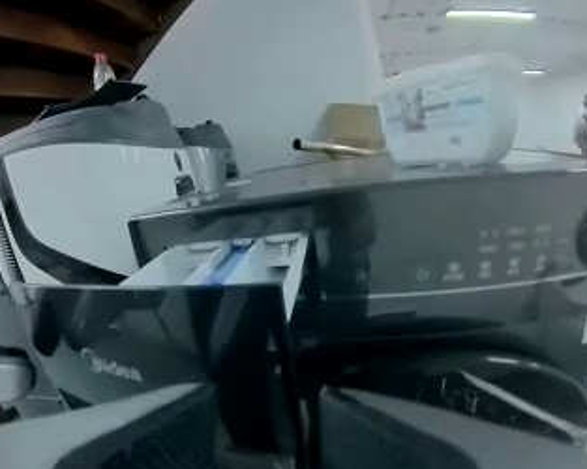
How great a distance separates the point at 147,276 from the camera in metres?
0.242

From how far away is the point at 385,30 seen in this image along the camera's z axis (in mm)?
3175

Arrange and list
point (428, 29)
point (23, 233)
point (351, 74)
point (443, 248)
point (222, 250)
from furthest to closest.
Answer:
1. point (428, 29)
2. point (351, 74)
3. point (23, 233)
4. point (222, 250)
5. point (443, 248)

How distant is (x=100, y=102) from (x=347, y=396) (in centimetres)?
73.7

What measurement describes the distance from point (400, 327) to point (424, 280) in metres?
0.048

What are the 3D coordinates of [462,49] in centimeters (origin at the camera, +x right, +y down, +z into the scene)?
(227.2, -247.1, 319.2)

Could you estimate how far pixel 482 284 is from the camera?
21.5 centimetres

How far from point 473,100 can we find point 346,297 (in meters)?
0.210

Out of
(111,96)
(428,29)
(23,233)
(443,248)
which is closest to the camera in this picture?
(443,248)

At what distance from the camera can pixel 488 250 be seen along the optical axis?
0.209 meters

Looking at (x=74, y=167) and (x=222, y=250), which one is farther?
(x=74, y=167)

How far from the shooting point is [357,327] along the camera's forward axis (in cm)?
24.4

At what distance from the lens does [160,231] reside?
0.281m

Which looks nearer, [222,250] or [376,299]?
[376,299]

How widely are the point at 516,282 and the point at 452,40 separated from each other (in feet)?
14.269

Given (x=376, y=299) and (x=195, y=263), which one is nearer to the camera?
(x=376, y=299)

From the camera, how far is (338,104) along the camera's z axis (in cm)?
146.2

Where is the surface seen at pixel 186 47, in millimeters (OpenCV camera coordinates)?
(-583, -1067, 1389)

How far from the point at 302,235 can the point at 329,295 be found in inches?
2.26

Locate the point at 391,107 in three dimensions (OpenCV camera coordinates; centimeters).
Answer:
(11.1, -14.4, 30.4)

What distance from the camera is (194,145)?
1094 mm

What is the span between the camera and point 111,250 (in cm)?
45.8

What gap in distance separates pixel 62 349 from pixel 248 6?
180.3cm
